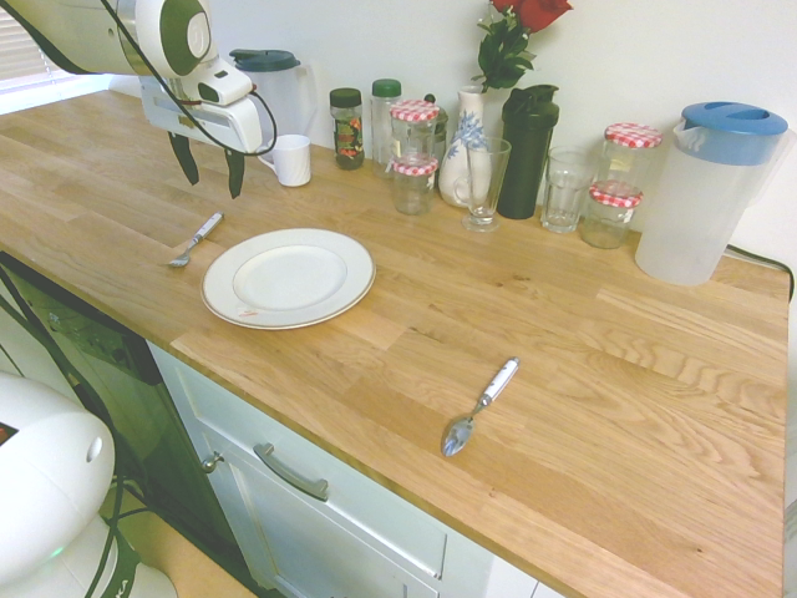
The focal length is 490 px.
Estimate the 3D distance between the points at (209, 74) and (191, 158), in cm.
18.4
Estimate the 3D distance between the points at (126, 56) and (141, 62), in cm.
1.6
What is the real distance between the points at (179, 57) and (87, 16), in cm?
9.7
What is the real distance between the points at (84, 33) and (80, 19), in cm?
1.3
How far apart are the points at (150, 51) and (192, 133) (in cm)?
20.4
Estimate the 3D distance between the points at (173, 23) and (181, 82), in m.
0.128
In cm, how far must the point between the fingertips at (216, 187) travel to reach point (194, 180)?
4.0
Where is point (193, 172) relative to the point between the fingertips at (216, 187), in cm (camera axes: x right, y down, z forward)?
-3.6, -2.4, -0.5
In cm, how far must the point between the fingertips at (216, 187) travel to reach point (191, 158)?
5.8
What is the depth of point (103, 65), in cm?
57.6
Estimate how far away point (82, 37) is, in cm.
54.9
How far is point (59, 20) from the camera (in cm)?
53.5
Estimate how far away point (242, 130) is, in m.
0.705
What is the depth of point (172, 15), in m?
0.550
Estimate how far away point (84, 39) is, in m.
0.549
